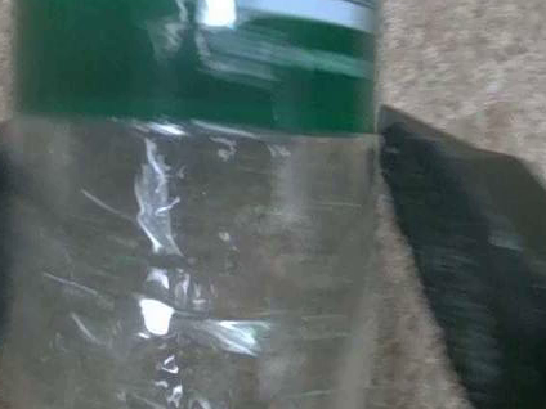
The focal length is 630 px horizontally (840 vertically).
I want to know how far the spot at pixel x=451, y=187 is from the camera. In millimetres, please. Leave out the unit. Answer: 111
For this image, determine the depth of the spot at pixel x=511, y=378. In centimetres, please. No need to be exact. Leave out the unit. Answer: 10
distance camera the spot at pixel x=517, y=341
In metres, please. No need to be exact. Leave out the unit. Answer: 0.10
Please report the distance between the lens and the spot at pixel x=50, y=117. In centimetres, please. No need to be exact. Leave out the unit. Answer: 10
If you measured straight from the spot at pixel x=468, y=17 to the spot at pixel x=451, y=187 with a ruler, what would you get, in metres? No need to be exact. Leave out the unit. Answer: 0.06
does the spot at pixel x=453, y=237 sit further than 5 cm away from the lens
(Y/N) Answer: Y
